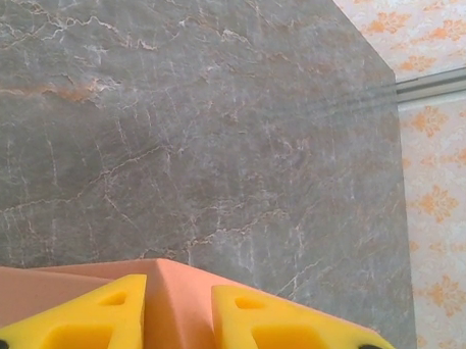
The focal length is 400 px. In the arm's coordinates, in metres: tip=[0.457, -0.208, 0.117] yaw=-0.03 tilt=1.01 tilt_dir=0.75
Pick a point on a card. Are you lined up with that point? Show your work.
Card: at (176, 319)
Spot straight below the gripper: (181, 300)
Gap right in the picture ≈ -0.008 m
Gap up in the picture ≈ -0.003 m
Picture right, in the arm's axes = (cos(yaw), sin(yaw)) = (cos(-0.03), sin(-0.03)) = (1.000, -0.030)
Picture up, in the arm's axes = (-sin(yaw), cos(yaw)) = (0.030, 1.000)
Move = gap right * picture right + gap up * picture up = -0.008 * (1.000, -0.030) + (-0.003) * (0.030, 1.000) = (-0.008, -0.003) m
Target = tip + move = (0.457, -0.208) + (-0.008, -0.003) = (0.449, -0.211) m
Length of the move = sqrt((-0.008)^2 + (-0.003)^2) = 0.009 m
Lined up (within 0.02 m)? 0.009 < 0.02, so yes
